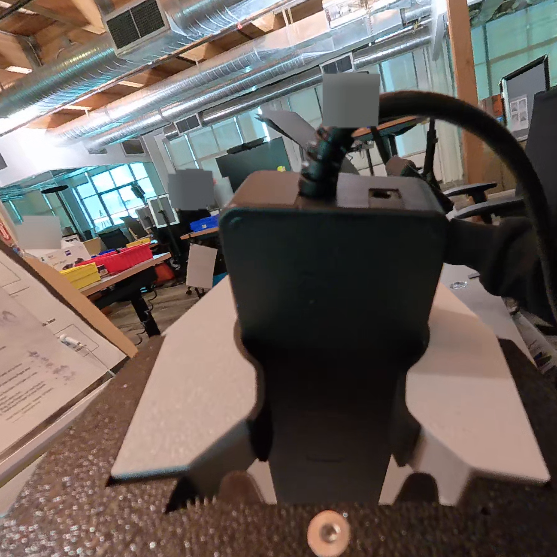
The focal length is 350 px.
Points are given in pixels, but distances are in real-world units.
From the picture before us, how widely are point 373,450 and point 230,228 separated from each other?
0.274 ft

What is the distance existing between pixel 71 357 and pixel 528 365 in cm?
54.2

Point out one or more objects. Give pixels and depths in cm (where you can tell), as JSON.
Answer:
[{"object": "black box-shaped hub", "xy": [332, 264], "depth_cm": 7.9}, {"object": "thick black cable", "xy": [513, 152]}]

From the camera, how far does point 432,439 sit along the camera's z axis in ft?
0.202

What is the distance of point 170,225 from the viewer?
3865mm

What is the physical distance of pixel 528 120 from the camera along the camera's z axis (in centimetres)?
152.0

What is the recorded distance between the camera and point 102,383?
19.41 inches

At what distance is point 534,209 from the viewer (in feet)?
0.302

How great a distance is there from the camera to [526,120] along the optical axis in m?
1.528

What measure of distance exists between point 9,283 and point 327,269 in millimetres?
563

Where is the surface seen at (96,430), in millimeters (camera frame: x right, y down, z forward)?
(-35, 31, 73)

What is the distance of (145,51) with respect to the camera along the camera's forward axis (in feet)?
12.957

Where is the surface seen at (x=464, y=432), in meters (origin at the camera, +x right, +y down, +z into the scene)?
(0.037, 0.031, 0.062)

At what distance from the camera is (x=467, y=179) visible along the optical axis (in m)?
3.638
